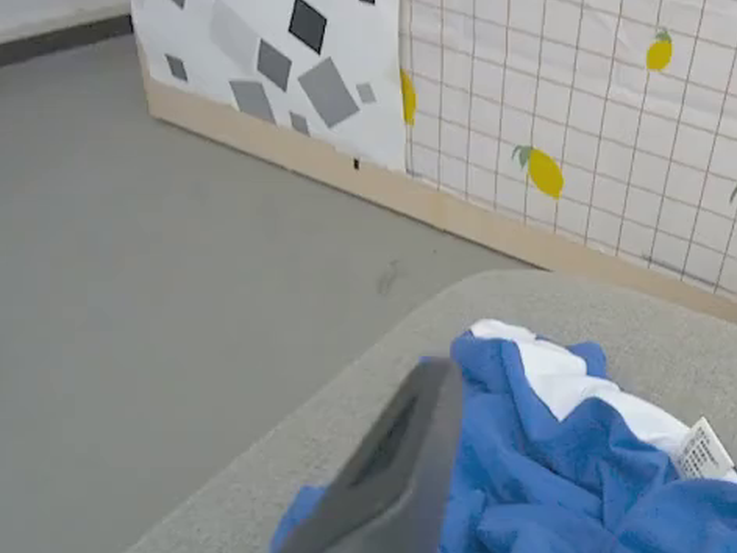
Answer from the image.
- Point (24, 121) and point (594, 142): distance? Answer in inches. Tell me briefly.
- Straight line: 42.2 inches.
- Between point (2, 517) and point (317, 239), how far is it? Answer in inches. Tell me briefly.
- About 21.6 inches, straight-line.
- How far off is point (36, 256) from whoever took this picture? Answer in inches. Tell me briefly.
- It's about 47.6 inches away.
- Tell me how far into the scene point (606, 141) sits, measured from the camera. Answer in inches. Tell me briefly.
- About 37.6 inches from the camera.
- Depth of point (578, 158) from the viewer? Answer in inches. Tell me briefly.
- 39.1 inches.
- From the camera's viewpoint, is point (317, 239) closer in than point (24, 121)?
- yep
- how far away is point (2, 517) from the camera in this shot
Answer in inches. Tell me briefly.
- The camera is 32.8 inches from point (2, 517).
